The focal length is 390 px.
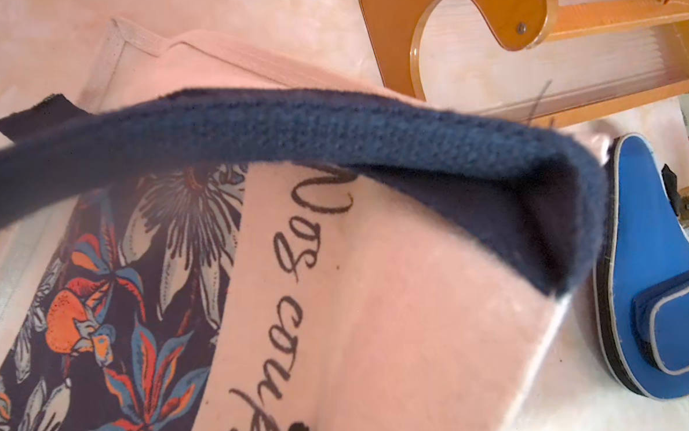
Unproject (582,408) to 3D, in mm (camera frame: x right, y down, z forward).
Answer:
(258, 199, 453)

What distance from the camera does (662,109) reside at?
0.61m

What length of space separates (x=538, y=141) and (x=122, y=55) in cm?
34.0

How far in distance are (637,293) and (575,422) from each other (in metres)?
0.15

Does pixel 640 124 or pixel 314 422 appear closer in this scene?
pixel 314 422

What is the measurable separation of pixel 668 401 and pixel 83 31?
28.78 inches

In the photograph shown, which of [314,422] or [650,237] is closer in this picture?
[314,422]

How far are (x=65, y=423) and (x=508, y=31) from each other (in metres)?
0.34

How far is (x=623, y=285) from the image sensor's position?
0.46 metres

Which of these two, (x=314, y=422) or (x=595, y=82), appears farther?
(x=595, y=82)

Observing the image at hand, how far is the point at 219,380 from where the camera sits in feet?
0.38

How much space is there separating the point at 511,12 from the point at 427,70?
15.7 cm

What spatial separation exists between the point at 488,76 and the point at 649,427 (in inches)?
16.91

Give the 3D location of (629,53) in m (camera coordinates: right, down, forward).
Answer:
(0.366, -0.198, 0.552)

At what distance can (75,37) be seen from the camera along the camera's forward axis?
0.29 m

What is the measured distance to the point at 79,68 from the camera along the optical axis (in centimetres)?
29.0

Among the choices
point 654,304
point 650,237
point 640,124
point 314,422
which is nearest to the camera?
point 314,422

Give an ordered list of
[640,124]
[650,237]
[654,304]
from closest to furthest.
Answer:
1. [654,304]
2. [650,237]
3. [640,124]

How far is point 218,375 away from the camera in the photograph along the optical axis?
117 mm

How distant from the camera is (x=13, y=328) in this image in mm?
225

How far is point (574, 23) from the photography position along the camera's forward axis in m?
0.28

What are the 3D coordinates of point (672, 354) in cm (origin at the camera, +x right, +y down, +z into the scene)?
(34.7, 14.0, 45.2)

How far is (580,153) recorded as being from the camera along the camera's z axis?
0.217 feet
